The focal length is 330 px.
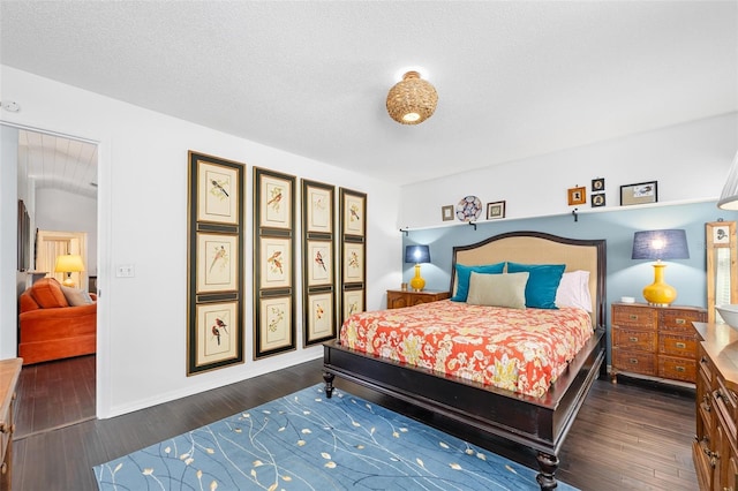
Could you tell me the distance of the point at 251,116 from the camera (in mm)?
2986

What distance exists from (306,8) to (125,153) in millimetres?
2028

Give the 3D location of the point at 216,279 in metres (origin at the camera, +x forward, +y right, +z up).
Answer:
(3.25, -1.50, -0.33)

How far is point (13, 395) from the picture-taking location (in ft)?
4.02

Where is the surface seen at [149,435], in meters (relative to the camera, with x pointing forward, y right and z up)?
(2.31, -1.53, -1.32)

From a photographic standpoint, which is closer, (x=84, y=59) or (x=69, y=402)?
(x=84, y=59)

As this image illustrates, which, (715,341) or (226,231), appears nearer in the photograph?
(715,341)

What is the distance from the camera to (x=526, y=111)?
2.88 m

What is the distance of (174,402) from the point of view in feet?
9.34

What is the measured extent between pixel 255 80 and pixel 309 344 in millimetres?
2945

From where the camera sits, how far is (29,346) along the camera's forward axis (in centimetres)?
374

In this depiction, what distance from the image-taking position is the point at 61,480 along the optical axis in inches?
71.7

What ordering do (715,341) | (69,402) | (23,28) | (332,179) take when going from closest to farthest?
(715,341), (23,28), (69,402), (332,179)

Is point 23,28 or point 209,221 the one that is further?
point 209,221

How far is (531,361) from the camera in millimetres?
1918

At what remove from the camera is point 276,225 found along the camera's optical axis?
3.77 metres

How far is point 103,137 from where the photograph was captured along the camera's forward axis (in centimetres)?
263

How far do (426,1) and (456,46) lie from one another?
42cm

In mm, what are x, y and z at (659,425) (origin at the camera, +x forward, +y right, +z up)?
(2371, 2080, -1294)

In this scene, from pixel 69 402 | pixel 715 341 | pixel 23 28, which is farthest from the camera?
pixel 69 402

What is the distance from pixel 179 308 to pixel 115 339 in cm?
50

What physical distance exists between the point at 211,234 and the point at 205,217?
0.57 ft

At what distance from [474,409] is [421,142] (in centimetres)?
265
